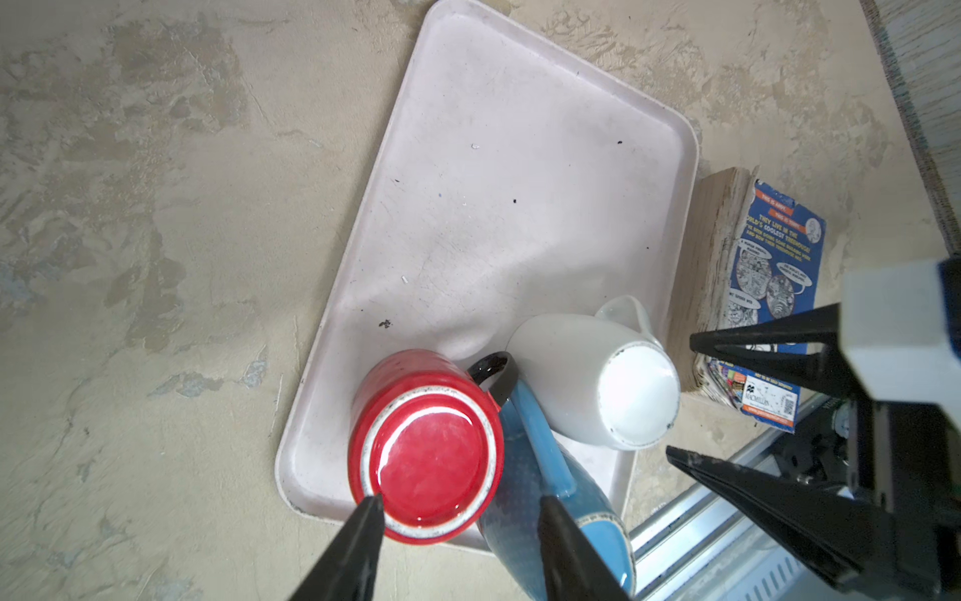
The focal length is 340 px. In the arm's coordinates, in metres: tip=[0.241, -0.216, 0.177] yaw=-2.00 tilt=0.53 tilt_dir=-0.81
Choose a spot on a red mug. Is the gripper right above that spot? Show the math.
Red mug: pixel (425, 454)
Going straight down, the gripper lands at: (425, 401)
Error right in the image: about 0.000 m
Error up in the image: about -0.025 m
Image right, in the arm's axes = (cos(yaw), sin(yaw)) = (cos(-2.00), sin(-2.00)) = (-0.416, -0.909)
Image up, in the arm's axes = (-sin(yaw), cos(yaw)) = (0.909, -0.416)
Move = error right * image right + error up * image up = 0.000 * (-0.416, -0.909) + (-0.025) * (0.909, -0.416) = (-0.023, 0.010) m
Target = tip + move = (0.241, -0.216) + (-0.023, 0.010) = (0.218, -0.206) m
Distance to move = sqrt((-0.023)^2 + 0.010^2) = 0.025 m
Lined up (within 0.02 m)? 0.025 >= 0.02, so no
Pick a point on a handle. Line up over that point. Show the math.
Handle: pixel (555, 472)
Going straight down, the gripper lands at: (425, 401)
Error right in the image: about 0.071 m
Error up in the image: about -0.040 m
Image right, in the arm's axes = (cos(yaw), sin(yaw)) = (cos(-2.00), sin(-2.00)) = (-0.416, -0.909)
Image up, in the arm's axes = (-sin(yaw), cos(yaw)) = (0.909, -0.416)
Move = error right * image right + error up * image up = 0.071 * (-0.416, -0.909) + (-0.040) * (0.909, -0.416) = (-0.066, -0.048) m
Target = tip + move = (0.241, -0.216) + (-0.066, -0.048) = (0.175, -0.264) m
Distance to move = sqrt((-0.066)^2 + (-0.048)^2) = 0.082 m
Lined up to begin with (within 0.02 m)? 0.082 >= 0.02, so no
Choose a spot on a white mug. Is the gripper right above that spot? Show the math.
White mug: pixel (598, 372)
Going straight down, the gripper lands at: (425, 401)
Error right in the image: about 0.090 m
Error up in the image: about 0.013 m
Image right, in the arm's axes = (cos(yaw), sin(yaw)) = (cos(-2.00), sin(-2.00)) = (-0.416, -0.909)
Image up, in the arm's axes = (-sin(yaw), cos(yaw)) = (0.909, -0.416)
Move = error right * image right + error up * image up = 0.090 * (-0.416, -0.909) + 0.013 * (0.909, -0.416) = (-0.026, -0.087) m
Target = tip + move = (0.241, -0.216) + (-0.026, -0.087) = (0.215, -0.303) m
Distance to move = sqrt((-0.026)^2 + (-0.087)^2) = 0.091 m
Lined up (within 0.02 m)? 0.091 >= 0.02, so no
